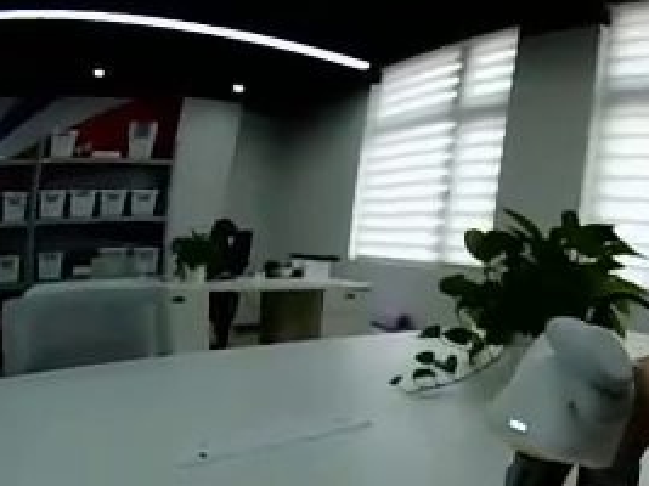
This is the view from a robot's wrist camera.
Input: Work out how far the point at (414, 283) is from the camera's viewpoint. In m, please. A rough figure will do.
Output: Its depth is about 3.7 meters.
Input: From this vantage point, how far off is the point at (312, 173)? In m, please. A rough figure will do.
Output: The camera is 5.1 meters from the point at (312, 173).
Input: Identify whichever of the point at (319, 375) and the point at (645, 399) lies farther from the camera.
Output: The farther one is the point at (319, 375).
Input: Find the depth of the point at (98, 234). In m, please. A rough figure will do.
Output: Around 4.5 meters.
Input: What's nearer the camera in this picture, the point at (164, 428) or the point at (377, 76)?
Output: It looks like the point at (164, 428) is nearer.
